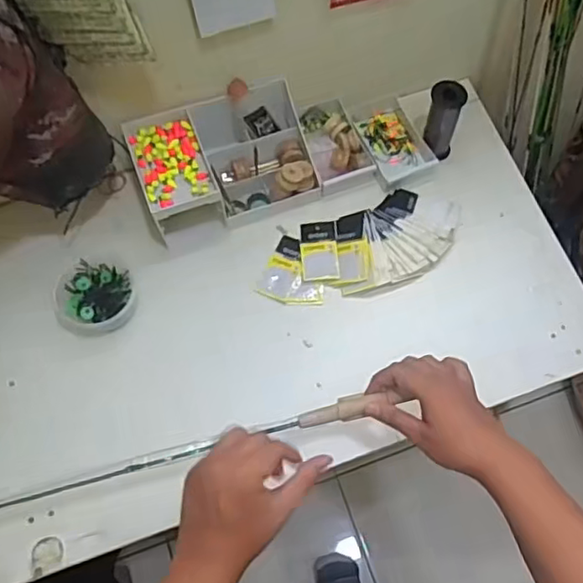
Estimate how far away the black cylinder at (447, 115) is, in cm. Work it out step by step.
Endpoints: (458, 81), (433, 154)
Real size ≈ 10.8 cm
Apparent size = √((458 − 433)² + (154 − 81)²) = 77 px
Focal length ≈ 610 px
Distance from the camera = focal length × real size ÷ apparent size = 610 × 10.8 ÷ 77 = 85.6 cm
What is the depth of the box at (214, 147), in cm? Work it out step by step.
Endpoints: (139, 187), (303, 137)
Real size ≈ 23.5 cm
Apparent size = √((303 − 139)² + (187 − 137)²) = 171 px
Distance from the camera = focal length × real size ÷ apparent size = 610 × 23.5 ÷ 171 = 83.8 cm
